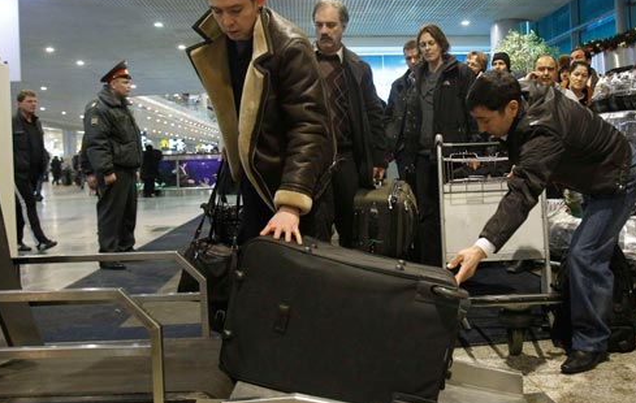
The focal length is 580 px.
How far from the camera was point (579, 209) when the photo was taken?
13.3ft

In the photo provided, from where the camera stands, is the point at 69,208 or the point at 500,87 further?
the point at 69,208

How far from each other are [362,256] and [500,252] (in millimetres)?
2018

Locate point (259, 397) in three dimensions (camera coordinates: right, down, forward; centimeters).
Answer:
(-16, 53, 158)

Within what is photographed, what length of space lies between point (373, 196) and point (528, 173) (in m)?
0.95

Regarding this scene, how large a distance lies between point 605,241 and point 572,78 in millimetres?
2312

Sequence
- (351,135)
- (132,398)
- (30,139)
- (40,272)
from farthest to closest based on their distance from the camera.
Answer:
(30,139)
(40,272)
(351,135)
(132,398)

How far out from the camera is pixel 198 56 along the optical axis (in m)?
2.01

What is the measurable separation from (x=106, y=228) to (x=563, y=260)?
425cm

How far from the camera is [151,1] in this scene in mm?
12055

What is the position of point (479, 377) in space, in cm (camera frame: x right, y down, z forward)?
(64, 70, 228)

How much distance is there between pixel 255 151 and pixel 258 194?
0.24 meters

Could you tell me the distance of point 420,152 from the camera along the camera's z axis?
4.24 meters

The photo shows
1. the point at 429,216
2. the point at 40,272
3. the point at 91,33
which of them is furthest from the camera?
the point at 91,33

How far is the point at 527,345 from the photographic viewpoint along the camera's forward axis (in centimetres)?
328

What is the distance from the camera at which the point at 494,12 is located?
13.3m

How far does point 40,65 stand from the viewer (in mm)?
19327

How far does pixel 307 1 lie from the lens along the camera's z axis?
1214cm

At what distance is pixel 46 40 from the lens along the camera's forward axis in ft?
50.8

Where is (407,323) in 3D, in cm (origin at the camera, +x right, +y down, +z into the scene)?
(24, 33, 157)

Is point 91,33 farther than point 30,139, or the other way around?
point 91,33

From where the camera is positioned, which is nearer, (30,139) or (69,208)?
(30,139)

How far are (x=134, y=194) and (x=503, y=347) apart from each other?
4.24m
